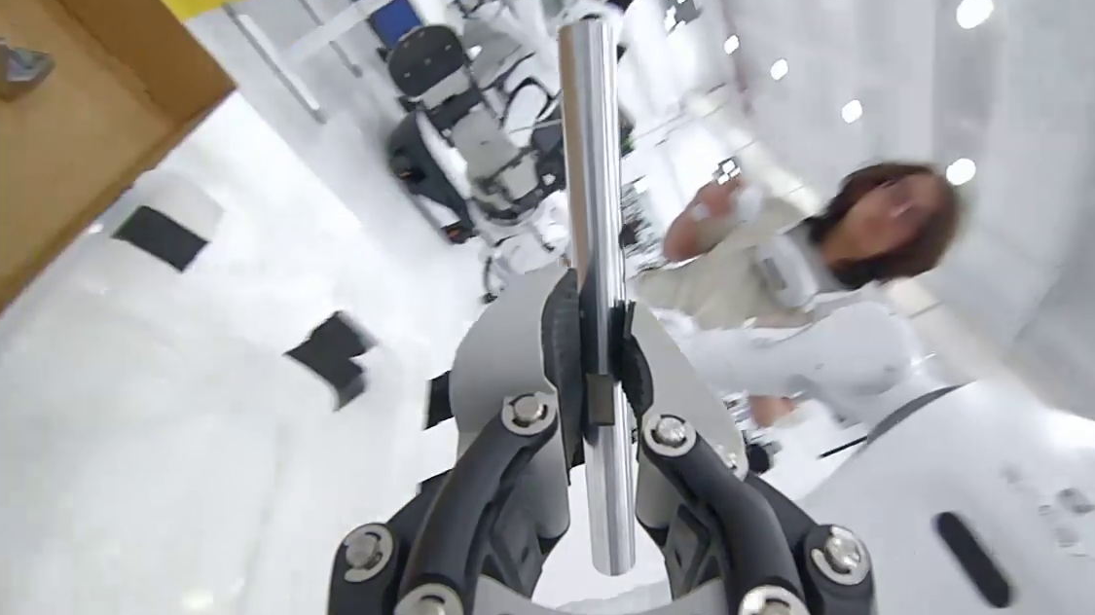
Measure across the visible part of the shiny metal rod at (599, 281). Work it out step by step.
True size ≈ 15.0 cm
Edge pixels: (586, 20), (614, 574)
Size in the image = √((614 - 586)² + (574 - 20)²) = 555 px
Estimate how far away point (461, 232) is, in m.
2.560
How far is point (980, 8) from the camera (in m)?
3.001
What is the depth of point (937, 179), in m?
0.809
